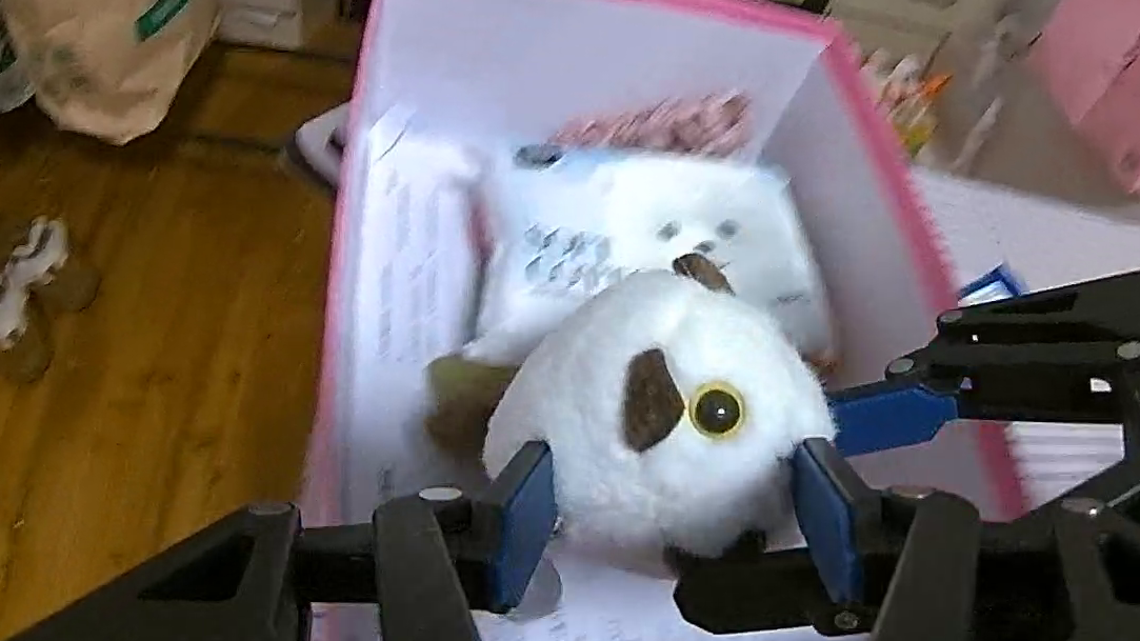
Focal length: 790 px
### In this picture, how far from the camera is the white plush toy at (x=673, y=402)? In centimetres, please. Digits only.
14.7

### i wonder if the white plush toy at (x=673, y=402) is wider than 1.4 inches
yes

